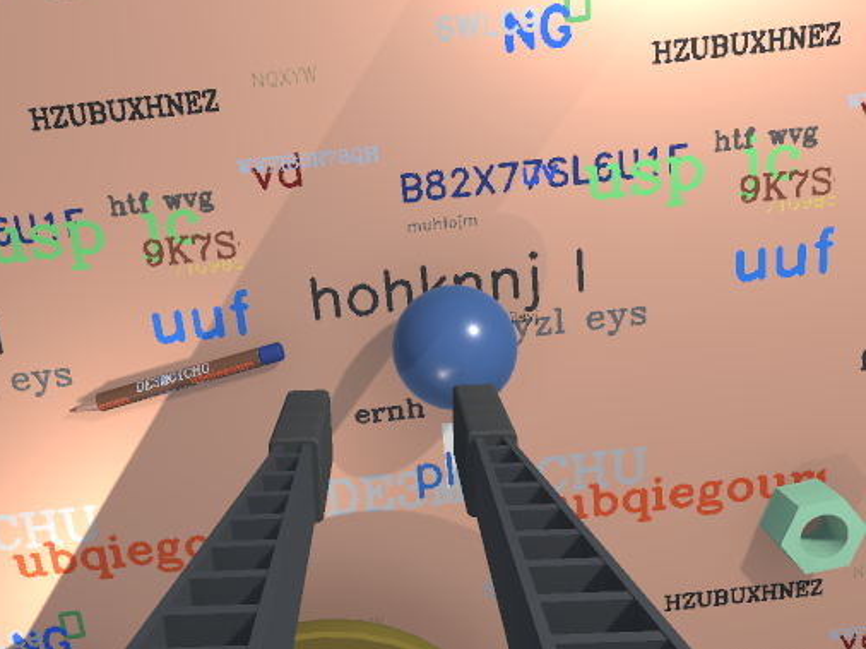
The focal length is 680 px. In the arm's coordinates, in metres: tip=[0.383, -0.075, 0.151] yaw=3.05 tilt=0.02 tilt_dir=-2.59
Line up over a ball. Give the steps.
Ball: at (452, 343)
Spot straight below the gripper: (382, 284)
Gap right in the picture ≈ 0.029 m
Gap up in the picture ≈ -0.015 m
Picture right, in the arm's axes = (cos(yaw), sin(yaw)) = (cos(3.05), sin(3.05)) = (-0.996, 0.091)
Picture up, in the arm's axes = (-sin(yaw), cos(yaw)) = (-0.091, -0.996)
Move = gap right · picture right + gap up · picture up = 0.029 · (-0.996, 0.091) + (-0.015) · (-0.091, -0.996) = (-0.028, 0.018) m
Goal = tip + move = (0.383, -0.075) + (-0.028, 0.018) = (0.355, -0.057) m
Length of the move = √((-0.028)² + 0.018²) = 0.033 m
Lined up to begin with (within 0.02 m)? 0.033 ≥ 0.02, so no
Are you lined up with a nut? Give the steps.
Nut: at (824, 538)
Spot straight below the gripper: (382, 284)
Gap right in the picture ≈ 0.226 m
Gap up in the picture ≈ -0.143 m
Picture right, in the arm's axes = (cos(yaw), sin(yaw)) = (cos(3.05), sin(3.05)) = (-0.996, 0.091)
Picture up, in the arm's axes = (-sin(yaw), cos(yaw)) = (-0.091, -0.996)
Move = gap right · picture right + gap up · picture up = 0.226 · (-0.996, 0.091) + (-0.143) · (-0.091, -0.996) = (-0.212, 0.163) m
Goal = tip + move = (0.383, -0.075) + (-0.212, 0.163) = (0.171, 0.088) m
Length of the move = √((-0.212)² + 0.163²) = 0.267 m
Lined up (within 0.02 m)? 0.267 ≥ 0.02, so no
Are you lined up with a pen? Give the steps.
Pen: at (183, 379)
Spot straight below the gripper: (382, 284)
Gap right in the picture ≈ -0.098 m
Gap up in the picture ≈ -0.041 m
Picture right, in the arm's axes = (cos(yaw), sin(yaw)) = (cos(3.05), sin(3.05)) = (-0.996, 0.091)
Picture up, in the arm's axes = (-sin(yaw), cos(yaw)) = (-0.091, -0.996)
Move = gap right · picture right + gap up · picture up = -0.098 · (-0.996, 0.091) + (-0.041) · (-0.091, -0.996) = (0.101, 0.032) m
Goal = tip + move = (0.383, -0.075) + (0.101, 0.032) = (0.484, -0.043) m
Length of the move = √(0.101² + 0.032²) = 0.106 m
Lined up (within 0.02 m)? 0.106 ≥ 0.02, so no
